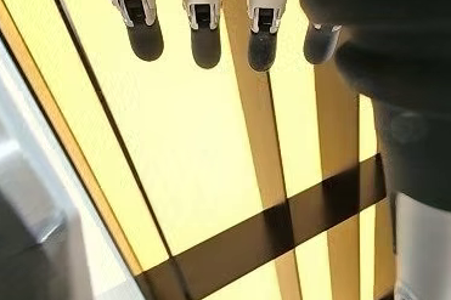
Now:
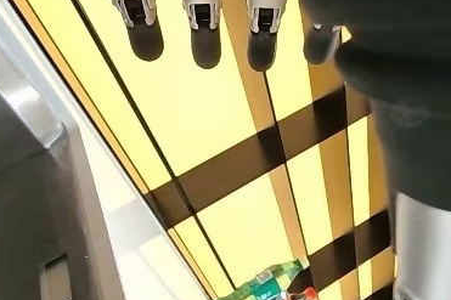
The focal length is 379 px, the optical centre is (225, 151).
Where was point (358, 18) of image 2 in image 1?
on the gripper
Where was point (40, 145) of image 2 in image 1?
[33, 238]
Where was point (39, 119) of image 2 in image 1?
[36, 208]
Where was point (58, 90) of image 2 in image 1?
[63, 174]
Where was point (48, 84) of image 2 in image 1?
[52, 169]
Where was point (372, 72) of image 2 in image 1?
on the gripper
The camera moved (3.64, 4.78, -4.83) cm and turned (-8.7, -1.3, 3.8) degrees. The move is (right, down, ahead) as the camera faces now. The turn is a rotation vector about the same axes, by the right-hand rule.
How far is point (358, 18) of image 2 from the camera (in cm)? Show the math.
Match in image 1: it moves with the camera, so can't triangulate
Depth ≈ 6.3 cm
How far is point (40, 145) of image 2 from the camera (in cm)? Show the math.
Match in image 1: (33, 238)
Lens distortion: small
Corrected for the turn = (33, 238) rotated by (8.7, 1.3, -3.8) degrees = (52, 190)
Shift in y = 190 − 145 = 45 px
Pixels from centre = 190 − 151 = 39 px
Depth = (focal length × move down − pixels from centre × move ahead) / shift = (379 × 4.78 − 39 × (-4.83)) / 45 = (1811.62 − (-188.37)) / 45 = 1999.99 / 45 = 44.4 cm
